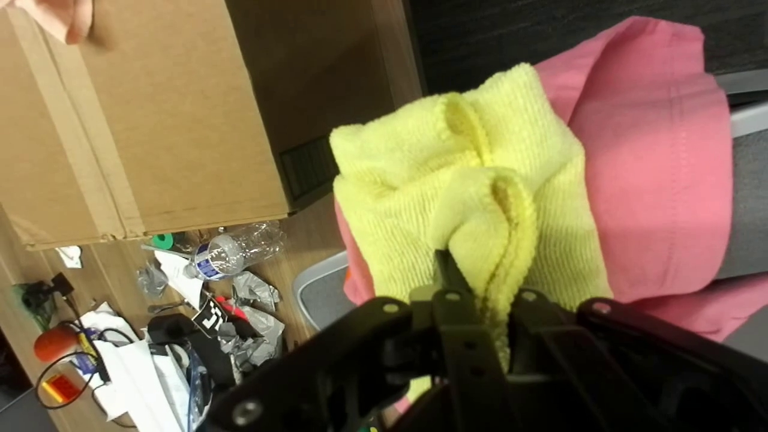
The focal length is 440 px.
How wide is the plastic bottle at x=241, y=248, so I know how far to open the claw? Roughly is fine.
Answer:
66mm or so.
